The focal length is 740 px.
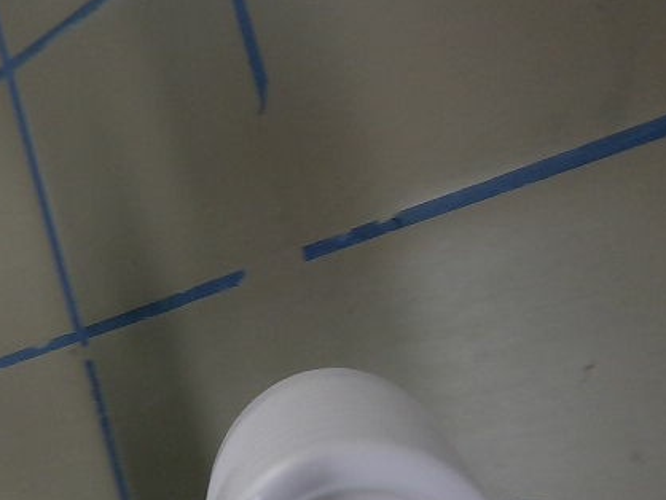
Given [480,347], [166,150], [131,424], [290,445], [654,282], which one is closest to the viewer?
[290,445]

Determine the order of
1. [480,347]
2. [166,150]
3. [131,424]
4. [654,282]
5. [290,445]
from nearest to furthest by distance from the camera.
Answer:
[290,445], [654,282], [480,347], [166,150], [131,424]

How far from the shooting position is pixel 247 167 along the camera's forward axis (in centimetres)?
50.9

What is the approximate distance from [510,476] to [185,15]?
374 millimetres

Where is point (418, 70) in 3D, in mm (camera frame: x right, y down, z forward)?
(49, -104, 440)

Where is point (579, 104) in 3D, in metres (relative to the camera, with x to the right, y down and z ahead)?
(0.128, -0.076, 0.396)

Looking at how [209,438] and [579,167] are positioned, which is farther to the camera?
[209,438]

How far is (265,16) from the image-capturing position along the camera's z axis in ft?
1.606

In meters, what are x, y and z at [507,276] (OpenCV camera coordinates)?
(0.098, 0.015, 0.424)

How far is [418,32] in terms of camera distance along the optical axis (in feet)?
1.435

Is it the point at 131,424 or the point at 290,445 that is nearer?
the point at 290,445

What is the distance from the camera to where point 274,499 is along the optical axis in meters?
0.131

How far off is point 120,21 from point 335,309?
0.275m

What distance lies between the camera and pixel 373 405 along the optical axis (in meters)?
0.160

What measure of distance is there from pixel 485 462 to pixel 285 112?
9.95 inches

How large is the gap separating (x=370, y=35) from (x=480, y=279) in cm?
16.0

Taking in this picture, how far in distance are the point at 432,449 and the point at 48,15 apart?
56.6 cm

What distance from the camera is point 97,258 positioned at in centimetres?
59.3

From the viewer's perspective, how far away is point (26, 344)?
65.2cm

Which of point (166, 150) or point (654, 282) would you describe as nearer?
point (654, 282)

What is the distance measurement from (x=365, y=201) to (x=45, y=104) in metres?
0.309

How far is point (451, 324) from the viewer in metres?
0.443

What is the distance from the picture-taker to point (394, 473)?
0.132m
